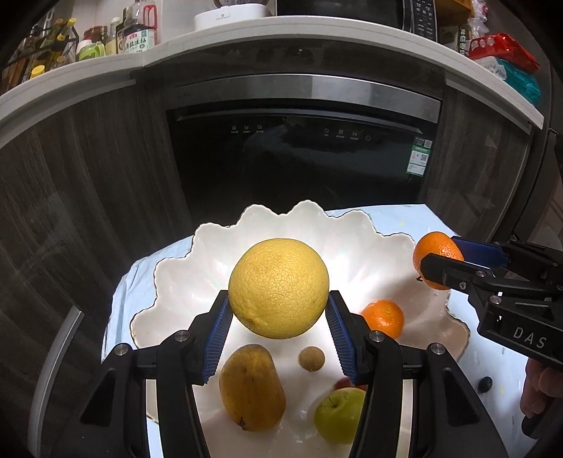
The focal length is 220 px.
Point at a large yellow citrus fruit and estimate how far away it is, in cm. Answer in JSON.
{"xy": [278, 283], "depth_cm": 9.2}
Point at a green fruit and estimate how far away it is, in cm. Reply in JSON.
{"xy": [337, 415], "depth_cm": 10.5}
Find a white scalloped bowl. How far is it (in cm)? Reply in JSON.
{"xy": [368, 264], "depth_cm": 23.0}
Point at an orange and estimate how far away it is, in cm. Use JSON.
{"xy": [384, 315], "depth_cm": 16.9}
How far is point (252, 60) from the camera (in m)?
0.294
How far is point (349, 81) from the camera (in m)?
0.291
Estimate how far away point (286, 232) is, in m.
0.245
